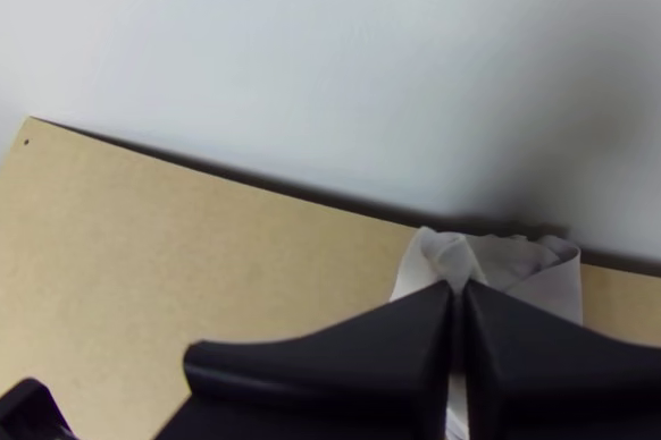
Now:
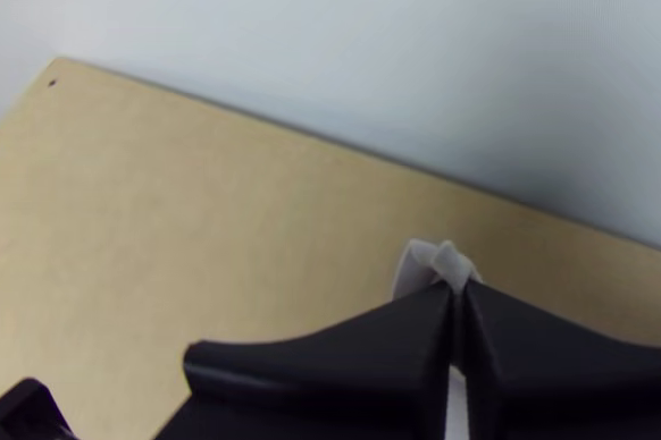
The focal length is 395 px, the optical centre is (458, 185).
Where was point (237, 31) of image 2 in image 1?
[133, 102]
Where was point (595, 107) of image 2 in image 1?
[406, 136]
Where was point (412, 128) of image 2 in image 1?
[269, 159]
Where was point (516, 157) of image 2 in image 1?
[358, 176]
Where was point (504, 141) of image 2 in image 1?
[342, 165]
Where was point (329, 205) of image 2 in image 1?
[205, 228]
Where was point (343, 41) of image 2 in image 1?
[197, 106]
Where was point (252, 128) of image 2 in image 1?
[158, 169]
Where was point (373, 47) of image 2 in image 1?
[217, 108]
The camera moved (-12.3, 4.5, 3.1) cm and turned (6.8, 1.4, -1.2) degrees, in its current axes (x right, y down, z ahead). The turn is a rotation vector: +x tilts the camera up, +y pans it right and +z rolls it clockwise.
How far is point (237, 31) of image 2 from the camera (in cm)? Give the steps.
Same point in image 1: (133, 102)
Lens distortion: too large to triangulate
Depth by eye ≈ 18.3 cm
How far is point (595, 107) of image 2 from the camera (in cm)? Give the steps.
Same point in image 1: (406, 136)
Lens distortion: too large to triangulate
Depth by eye ≈ 22.6 cm
